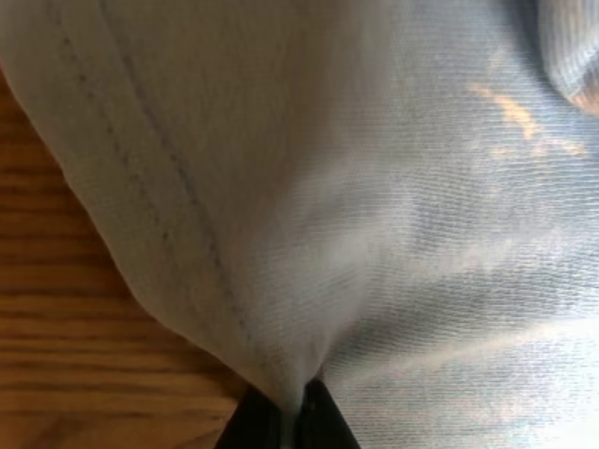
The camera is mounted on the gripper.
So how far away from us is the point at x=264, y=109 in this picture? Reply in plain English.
The z-distance from the camera to the point at x=264, y=109 is 7.5 centimeters.
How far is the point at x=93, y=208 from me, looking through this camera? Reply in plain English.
In camera coordinates, the point at x=93, y=208 has a depth of 8.0 centimeters.
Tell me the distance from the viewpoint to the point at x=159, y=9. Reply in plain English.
The distance between the camera and the point at x=159, y=9 comes out to 7.0 centimeters.
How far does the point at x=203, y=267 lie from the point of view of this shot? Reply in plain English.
The distance from the camera to the point at x=203, y=267 is 8.4 centimeters.
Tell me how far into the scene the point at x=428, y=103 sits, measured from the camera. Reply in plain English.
The depth of the point at x=428, y=103 is 7.4 centimeters.
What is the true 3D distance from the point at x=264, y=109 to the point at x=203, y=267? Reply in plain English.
In the real scene, the point at x=264, y=109 and the point at x=203, y=267 are separated by 2.8 centimeters, point to point.
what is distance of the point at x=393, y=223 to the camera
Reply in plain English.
Measured from the camera, the point at x=393, y=223 is 8.2 centimeters away.
